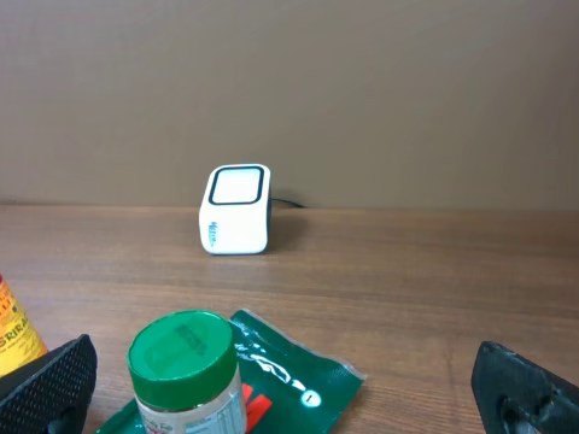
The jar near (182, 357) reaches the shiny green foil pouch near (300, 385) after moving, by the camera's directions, 73 millimetres right, 47 millimetres down and 70 millimetres forward.
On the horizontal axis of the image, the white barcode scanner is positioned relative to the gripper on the left.
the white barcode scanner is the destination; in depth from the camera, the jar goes farther
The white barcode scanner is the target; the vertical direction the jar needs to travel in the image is up.
